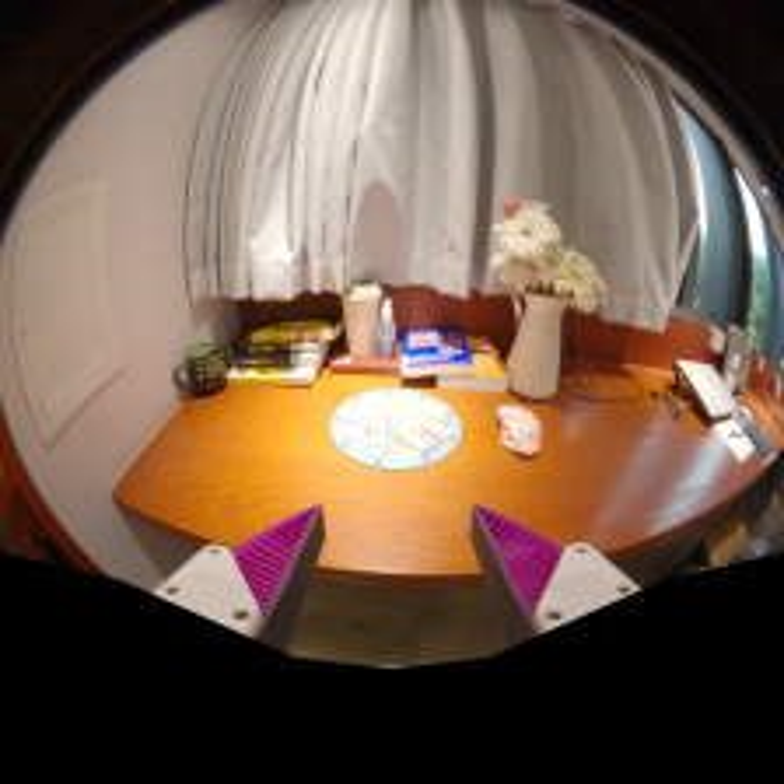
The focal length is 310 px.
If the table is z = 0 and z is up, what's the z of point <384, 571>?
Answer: 0.0 cm
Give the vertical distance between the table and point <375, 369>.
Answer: 1.6 cm
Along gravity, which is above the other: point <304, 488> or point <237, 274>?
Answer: Point <237, 274>
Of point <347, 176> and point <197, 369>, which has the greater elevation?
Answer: Point <347, 176>
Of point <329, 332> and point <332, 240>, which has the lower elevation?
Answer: Point <329, 332>
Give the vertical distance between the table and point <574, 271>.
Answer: 27.5 cm
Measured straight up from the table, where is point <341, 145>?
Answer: 48.9 cm
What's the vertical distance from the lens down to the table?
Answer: 32.1 cm
